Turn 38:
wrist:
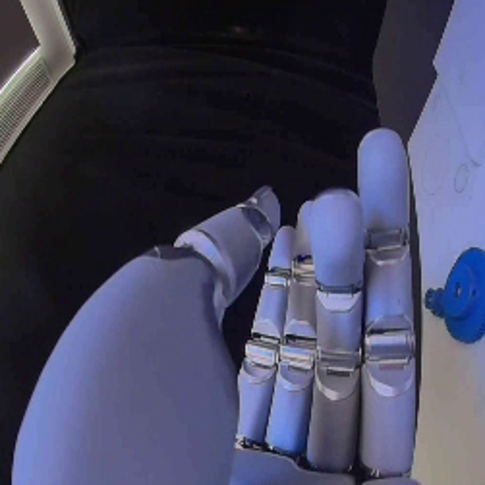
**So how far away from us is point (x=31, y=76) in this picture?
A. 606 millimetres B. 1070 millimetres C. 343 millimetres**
B.

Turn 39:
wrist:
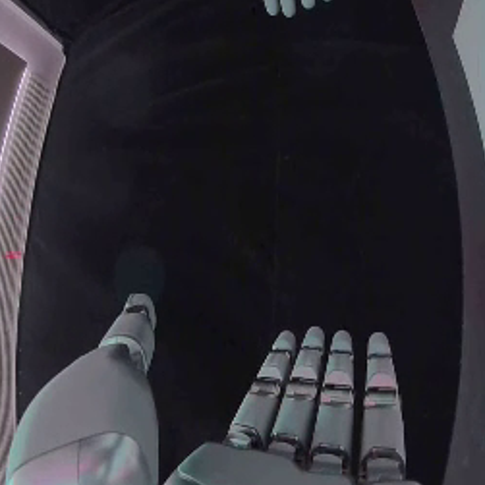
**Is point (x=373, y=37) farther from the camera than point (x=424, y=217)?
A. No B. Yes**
B.

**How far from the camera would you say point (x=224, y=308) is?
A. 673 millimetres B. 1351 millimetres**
A.

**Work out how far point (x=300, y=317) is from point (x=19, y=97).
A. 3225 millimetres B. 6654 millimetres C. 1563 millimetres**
C.

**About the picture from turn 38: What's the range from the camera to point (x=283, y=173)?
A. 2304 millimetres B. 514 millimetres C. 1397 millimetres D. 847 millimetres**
D.

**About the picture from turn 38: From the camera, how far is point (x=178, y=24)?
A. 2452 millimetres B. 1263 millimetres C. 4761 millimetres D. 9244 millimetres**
B.

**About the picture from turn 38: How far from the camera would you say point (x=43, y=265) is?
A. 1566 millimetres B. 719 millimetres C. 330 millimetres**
B.

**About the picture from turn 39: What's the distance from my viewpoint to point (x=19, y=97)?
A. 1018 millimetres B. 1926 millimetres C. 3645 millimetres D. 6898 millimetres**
A.

